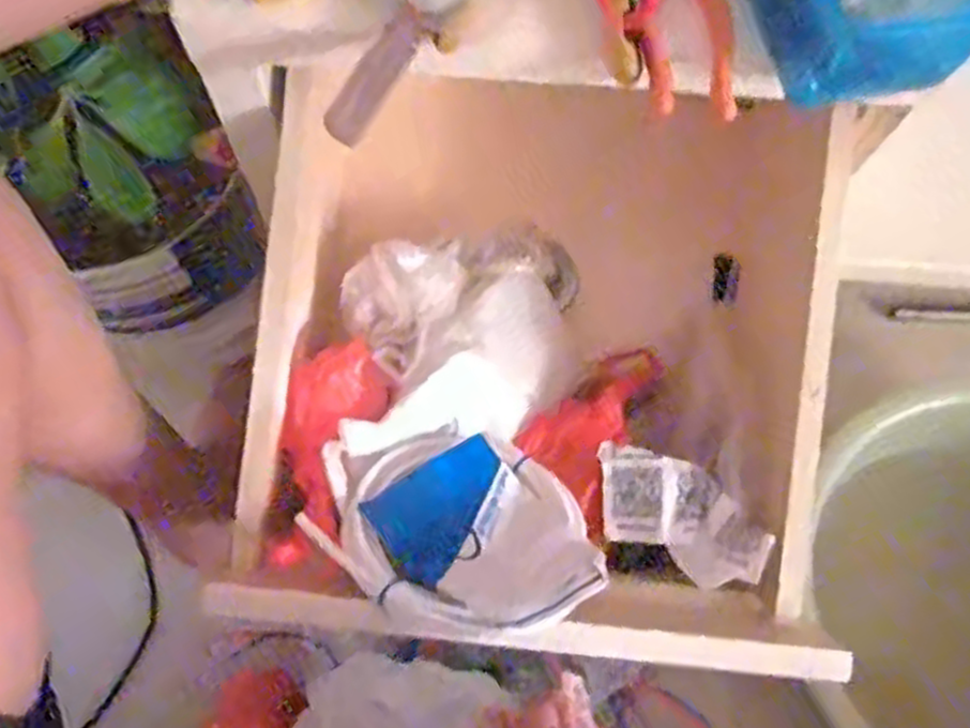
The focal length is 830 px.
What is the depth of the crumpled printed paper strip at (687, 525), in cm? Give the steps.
Edges: (598, 456), (774, 546)
True size: about 13.0 cm
Apparent size = sqrt((774 - 598)^2 + (546 - 456)^2) = 198 px
Distance = focal length * true size / apparent size = 830 * 13.0 / 198 = 54.5 cm
